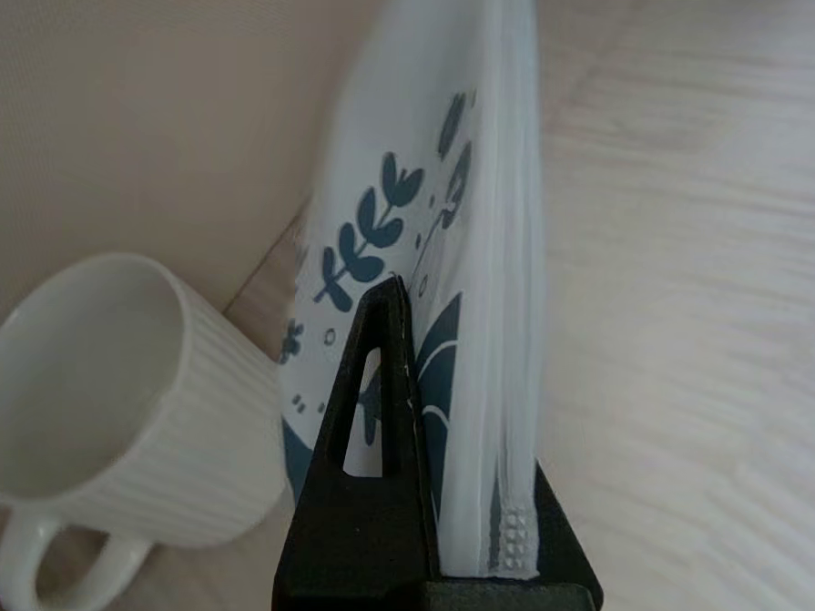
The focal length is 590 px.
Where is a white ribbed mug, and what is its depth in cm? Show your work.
Pixel: (120, 416)
Edge pixels: (33, 293), (171, 545)
Size in pixels = sqrt((171 - 33)**2 + (545 - 293)**2) = 287 px
Real size ~ 10.7 cm
Depth = focal length * real size / size in pixels = 590 * 10.7 / 287 = 22.0 cm
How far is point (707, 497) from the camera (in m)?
0.206
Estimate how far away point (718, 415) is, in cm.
21.7
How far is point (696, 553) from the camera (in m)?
0.199
